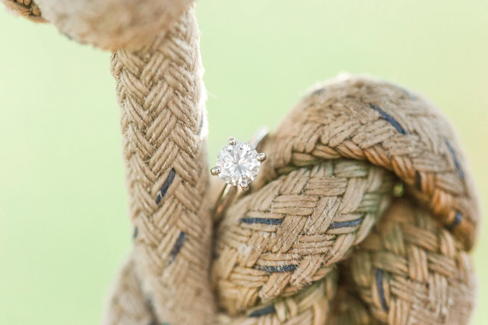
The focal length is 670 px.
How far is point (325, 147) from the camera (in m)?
0.11
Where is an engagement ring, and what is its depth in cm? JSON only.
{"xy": [237, 167], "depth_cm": 10.5}
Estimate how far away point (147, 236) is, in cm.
10.5
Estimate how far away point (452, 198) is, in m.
0.11
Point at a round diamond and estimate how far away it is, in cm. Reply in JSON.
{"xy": [238, 163], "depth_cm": 10.5}
